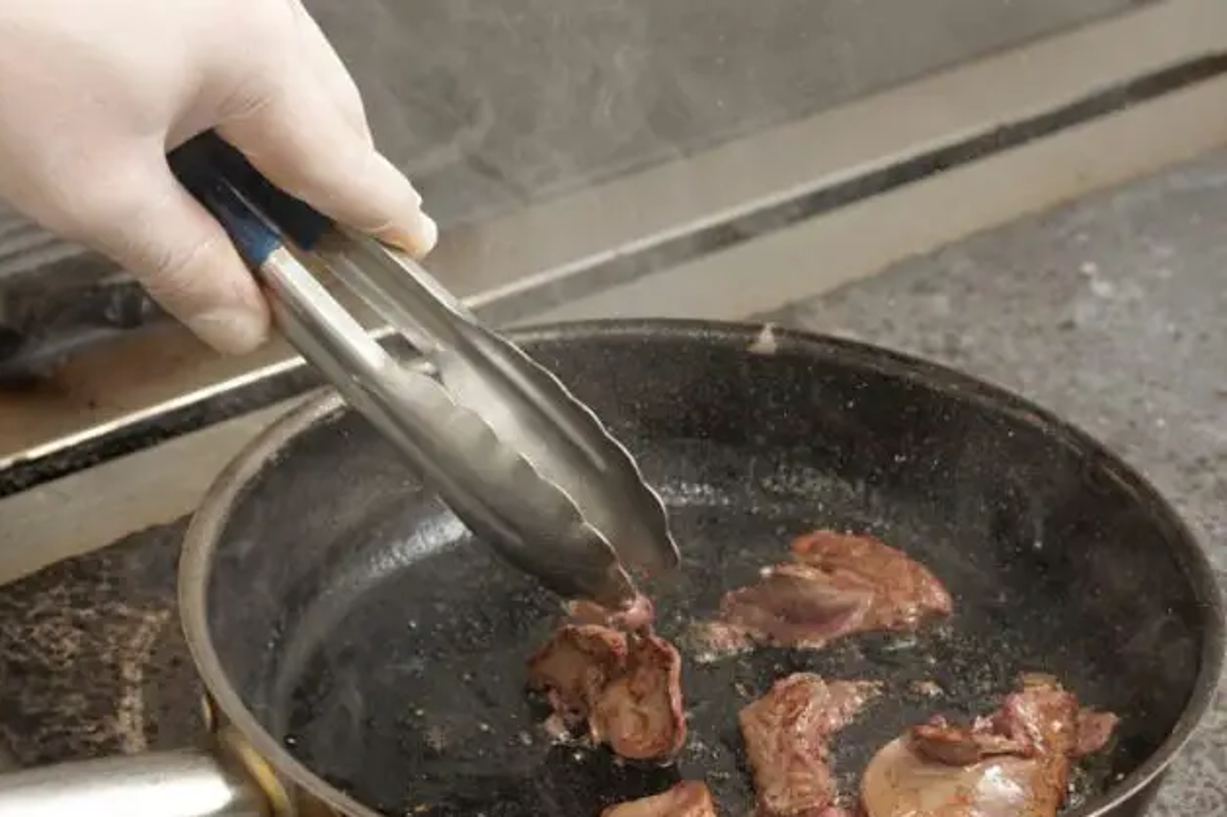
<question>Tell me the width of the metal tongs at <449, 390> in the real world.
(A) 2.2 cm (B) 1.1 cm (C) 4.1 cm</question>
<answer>C</answer>
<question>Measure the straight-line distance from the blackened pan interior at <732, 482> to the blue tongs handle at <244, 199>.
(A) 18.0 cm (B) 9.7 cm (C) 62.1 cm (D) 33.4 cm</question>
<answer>A</answer>
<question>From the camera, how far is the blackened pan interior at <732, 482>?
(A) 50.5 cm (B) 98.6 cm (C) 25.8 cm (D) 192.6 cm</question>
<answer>B</answer>
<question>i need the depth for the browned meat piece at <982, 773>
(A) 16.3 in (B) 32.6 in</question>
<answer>B</answer>
